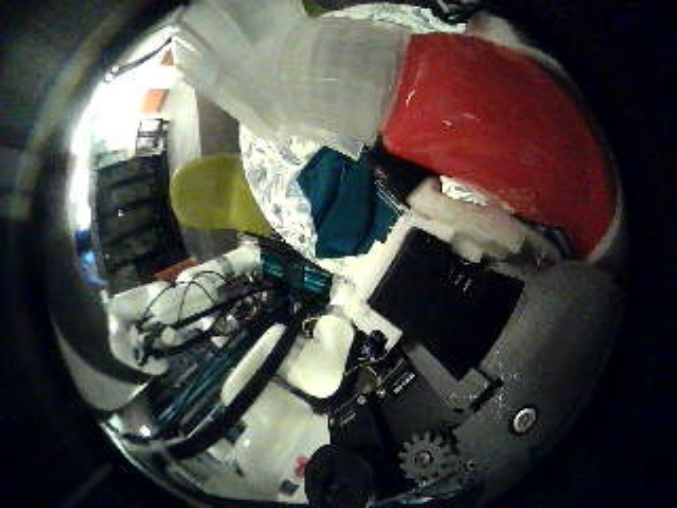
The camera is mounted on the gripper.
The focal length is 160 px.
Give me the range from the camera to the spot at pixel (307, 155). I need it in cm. 36.3 centimeters.
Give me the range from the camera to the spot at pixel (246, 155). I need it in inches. 16.9 inches.
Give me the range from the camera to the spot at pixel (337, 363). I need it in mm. 262 millimeters.
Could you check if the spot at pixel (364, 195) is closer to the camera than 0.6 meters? Yes.
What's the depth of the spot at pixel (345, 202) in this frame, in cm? 27.6 centimeters.
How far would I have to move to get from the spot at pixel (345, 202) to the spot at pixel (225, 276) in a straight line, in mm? 489 millimeters.
